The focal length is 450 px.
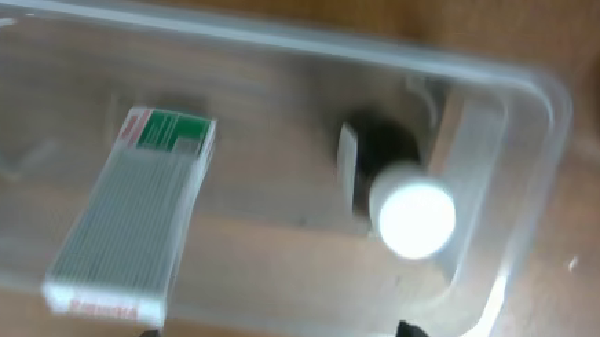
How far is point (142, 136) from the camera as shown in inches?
9.41

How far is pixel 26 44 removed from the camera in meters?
0.261

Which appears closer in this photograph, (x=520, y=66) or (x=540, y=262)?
(x=520, y=66)

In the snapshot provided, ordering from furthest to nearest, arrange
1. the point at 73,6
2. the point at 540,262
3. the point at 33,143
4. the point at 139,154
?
the point at 540,262
the point at 33,143
the point at 73,6
the point at 139,154

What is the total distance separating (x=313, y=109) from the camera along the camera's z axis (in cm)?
27.9

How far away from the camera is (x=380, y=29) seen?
267mm

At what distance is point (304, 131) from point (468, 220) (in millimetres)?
123

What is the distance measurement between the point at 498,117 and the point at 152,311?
228 mm

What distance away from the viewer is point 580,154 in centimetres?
29.1

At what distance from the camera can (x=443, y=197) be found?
0.174 m

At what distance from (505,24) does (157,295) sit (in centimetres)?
23.9

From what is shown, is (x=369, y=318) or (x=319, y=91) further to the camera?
(x=369, y=318)

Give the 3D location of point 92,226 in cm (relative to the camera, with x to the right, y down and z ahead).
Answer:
(-9.4, 2.6, 19.3)

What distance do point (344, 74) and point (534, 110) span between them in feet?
0.384

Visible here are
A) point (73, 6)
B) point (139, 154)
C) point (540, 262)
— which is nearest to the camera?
point (139, 154)

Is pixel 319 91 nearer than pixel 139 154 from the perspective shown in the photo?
No

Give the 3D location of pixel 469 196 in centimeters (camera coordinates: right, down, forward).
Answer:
(10.8, 1.8, 29.7)

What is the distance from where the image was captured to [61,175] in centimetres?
28.5

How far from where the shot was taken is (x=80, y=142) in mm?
279

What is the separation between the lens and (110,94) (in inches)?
10.70

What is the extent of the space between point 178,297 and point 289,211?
0.345ft

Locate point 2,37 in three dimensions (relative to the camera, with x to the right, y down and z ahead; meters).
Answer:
(-0.182, -0.080, 0.260)

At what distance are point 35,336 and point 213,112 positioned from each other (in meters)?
0.226
